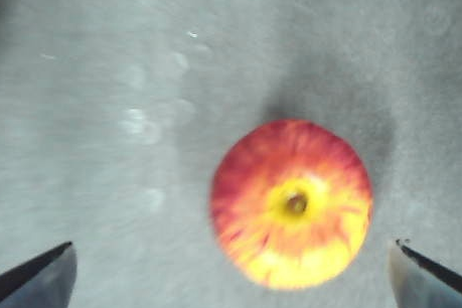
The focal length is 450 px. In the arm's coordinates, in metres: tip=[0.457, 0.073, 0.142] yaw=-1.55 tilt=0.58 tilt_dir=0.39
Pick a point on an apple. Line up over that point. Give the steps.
Apple: at (292, 203)
Where the gripper would land: (266, 250)
Gap right in the picture ≈ 0.010 m
Gap up in the picture ≈ 0.019 m
Picture right, in the arm's axes = (cos(yaw), sin(yaw)) = (cos(-1.55), sin(-1.55)) = (0.021, -1.000)
Picture up, in the arm's axes = (-sin(yaw), cos(yaw)) = (1.000, 0.021)
Move = gap right × picture right + gap up × picture up = 0.010 × (0.021, -1.000) + 0.019 × (1.000, 0.021) = (0.019, -0.010) m
Goal = tip + move = (0.457, 0.073) + (0.019, -0.010) = (0.476, 0.063) m
Distance to move = √(0.019² + (-0.010)²) = 0.021 m
Lined up to begin with (within 0.02 m)? 0.021 ≥ 0.02, so no
